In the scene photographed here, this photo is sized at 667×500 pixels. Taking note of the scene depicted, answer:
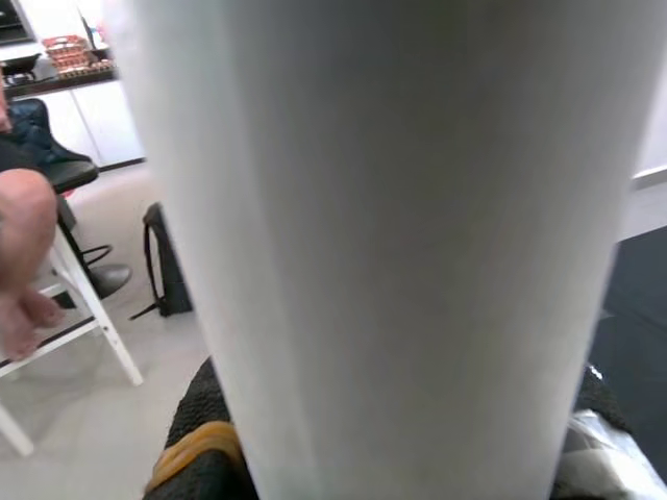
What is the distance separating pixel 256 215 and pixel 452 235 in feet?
0.067

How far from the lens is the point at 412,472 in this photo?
60 millimetres

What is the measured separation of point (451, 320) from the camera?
1.91 inches

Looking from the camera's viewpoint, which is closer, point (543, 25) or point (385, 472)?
point (543, 25)

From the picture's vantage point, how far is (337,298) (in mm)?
46

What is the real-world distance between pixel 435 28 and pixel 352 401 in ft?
0.139

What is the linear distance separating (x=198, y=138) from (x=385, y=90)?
19 millimetres

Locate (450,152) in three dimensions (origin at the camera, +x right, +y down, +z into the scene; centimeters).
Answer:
(1.1, -0.9, 4.0)

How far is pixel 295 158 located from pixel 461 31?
0.060ft

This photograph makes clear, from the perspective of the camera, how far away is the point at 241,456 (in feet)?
0.220

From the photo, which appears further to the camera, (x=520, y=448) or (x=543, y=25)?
(x=520, y=448)

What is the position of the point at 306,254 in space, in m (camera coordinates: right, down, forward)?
(-0.003, 0.000, 0.044)

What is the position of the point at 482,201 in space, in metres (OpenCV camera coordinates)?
(0.015, -0.005, 0.042)

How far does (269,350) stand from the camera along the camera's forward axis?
51mm

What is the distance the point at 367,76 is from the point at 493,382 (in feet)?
0.133

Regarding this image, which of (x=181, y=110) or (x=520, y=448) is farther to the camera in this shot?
(x=520, y=448)

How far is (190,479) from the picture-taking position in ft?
0.208

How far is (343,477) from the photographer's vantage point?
6.1 cm

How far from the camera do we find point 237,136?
0.130 ft

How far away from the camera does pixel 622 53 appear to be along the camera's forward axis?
3.8 cm
